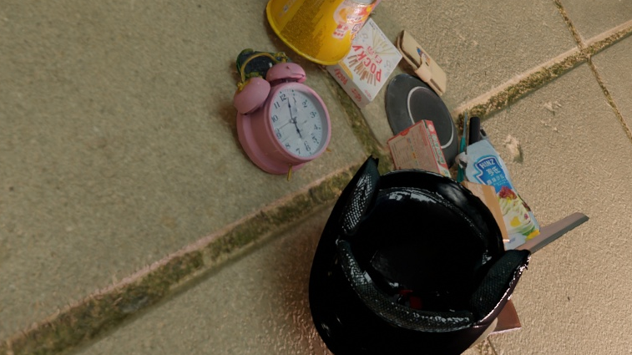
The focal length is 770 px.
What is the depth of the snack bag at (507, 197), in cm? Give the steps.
Opposite edges: (468, 144), (526, 241)
Actual span: about 19.1 cm
Apparent span = sqrt((526 - 468)^2 + (241 - 144)^2) = 113 px
Distance = focal length * actual span / apparent span = 770 * 19.1 / 113 = 130.2 cm
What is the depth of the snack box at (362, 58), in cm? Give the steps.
Opposite edges: (389, 39), (344, 91)
Actual span: about 10.8 cm
Apparent span = sqrt((389 - 344)^2 + (91 - 39)^2) = 69 px
Distance = focal length * actual span / apparent span = 770 * 10.8 / 69 = 120.5 cm
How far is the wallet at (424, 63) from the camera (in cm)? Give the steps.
Opposite edges: (397, 37), (446, 90)
Actual span: about 12.5 cm
Apparent span = sqrt((446 - 397)^2 + (90 - 37)^2) = 72 px
Distance = focal length * actual span / apparent span = 770 * 12.5 / 72 = 133.7 cm
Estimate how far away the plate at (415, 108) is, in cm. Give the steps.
Opposite edges: (384, 95), (459, 140)
Actual span: about 14.5 cm
Apparent span = sqrt((459 - 384)^2 + (140 - 95)^2) = 87 px
Distance = focal length * actual span / apparent span = 770 * 14.5 / 87 = 128.3 cm
